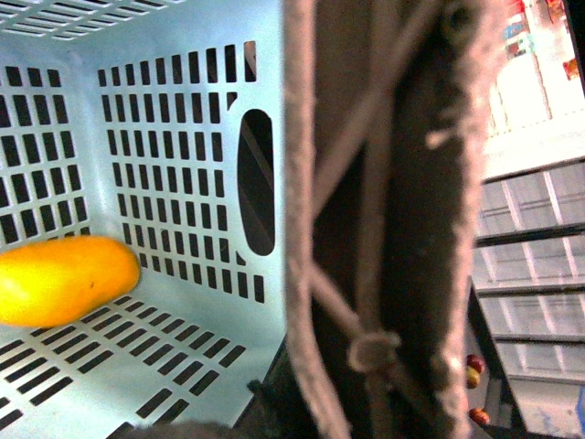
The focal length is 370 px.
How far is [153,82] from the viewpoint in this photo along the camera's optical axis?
257 mm

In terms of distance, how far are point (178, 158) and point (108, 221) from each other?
10.2 centimetres

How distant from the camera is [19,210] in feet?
0.898

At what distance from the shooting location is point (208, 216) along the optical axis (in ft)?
0.893

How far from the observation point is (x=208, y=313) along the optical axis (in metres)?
0.296

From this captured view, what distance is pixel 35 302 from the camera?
0.249 metres

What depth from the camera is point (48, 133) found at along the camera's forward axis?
28.0 centimetres

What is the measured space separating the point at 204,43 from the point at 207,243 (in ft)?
0.454

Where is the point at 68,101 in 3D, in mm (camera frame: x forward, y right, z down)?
(284, -176, -97)

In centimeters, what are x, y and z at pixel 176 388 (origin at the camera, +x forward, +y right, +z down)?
(23.5, -7.5, 10.6)

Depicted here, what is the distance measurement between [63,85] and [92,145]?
0.160 feet

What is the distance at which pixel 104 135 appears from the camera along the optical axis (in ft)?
0.969

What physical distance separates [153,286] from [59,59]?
0.191 m

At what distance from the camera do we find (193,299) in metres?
0.301

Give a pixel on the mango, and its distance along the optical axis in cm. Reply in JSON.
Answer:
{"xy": [59, 279], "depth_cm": 26.4}
